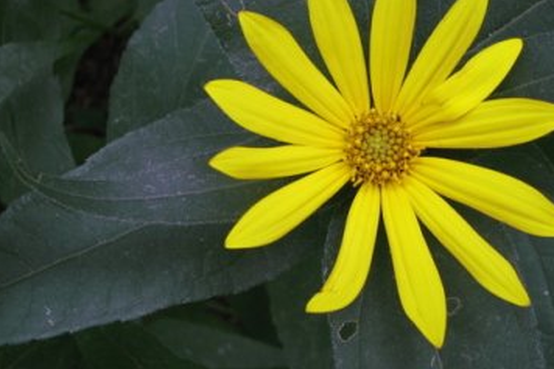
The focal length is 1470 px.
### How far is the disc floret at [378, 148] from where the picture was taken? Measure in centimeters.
26.2 centimeters

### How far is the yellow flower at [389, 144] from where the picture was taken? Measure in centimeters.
26.3 centimeters

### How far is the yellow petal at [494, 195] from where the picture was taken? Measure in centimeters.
24.8 centimeters

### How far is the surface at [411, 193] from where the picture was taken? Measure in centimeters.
26.1 centimeters

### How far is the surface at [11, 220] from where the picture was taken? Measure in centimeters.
27.6 centimeters

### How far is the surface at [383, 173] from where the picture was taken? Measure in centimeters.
26.2 centimeters

